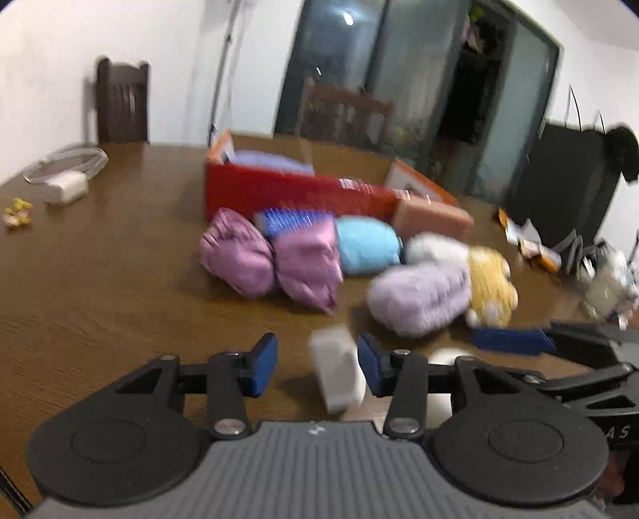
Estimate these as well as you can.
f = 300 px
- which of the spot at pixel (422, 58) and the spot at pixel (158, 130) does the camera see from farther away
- The spot at pixel (422, 58).
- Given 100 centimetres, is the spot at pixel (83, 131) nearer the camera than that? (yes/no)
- Yes.
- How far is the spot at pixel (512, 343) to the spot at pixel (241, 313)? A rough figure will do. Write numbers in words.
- Twenty centimetres.
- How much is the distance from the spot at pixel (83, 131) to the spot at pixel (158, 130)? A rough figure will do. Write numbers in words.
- Seventy-three centimetres.
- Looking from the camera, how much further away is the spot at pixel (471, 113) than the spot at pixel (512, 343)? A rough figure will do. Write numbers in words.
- Two hundred four centimetres.
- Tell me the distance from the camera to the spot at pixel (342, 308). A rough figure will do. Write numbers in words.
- Twenty-five centimetres.
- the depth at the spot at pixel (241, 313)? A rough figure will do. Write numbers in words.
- Twenty-two centimetres.
